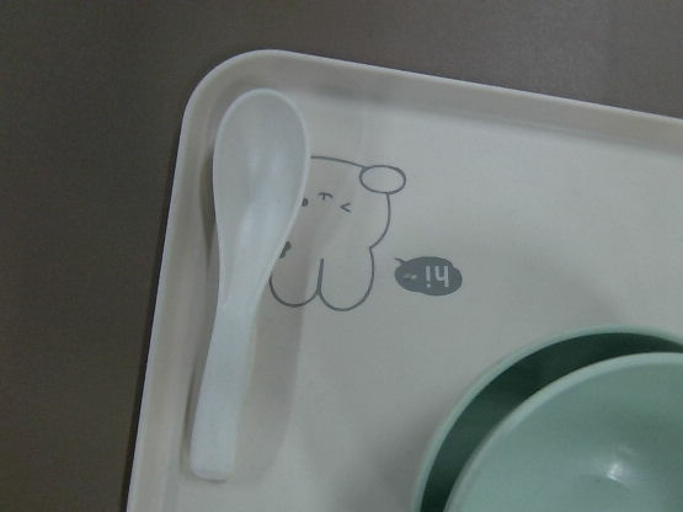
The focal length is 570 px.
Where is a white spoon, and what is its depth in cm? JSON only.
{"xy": [261, 150], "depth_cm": 21.9}
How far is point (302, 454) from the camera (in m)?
0.227
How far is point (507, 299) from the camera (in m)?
0.242
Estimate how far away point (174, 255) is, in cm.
22.0
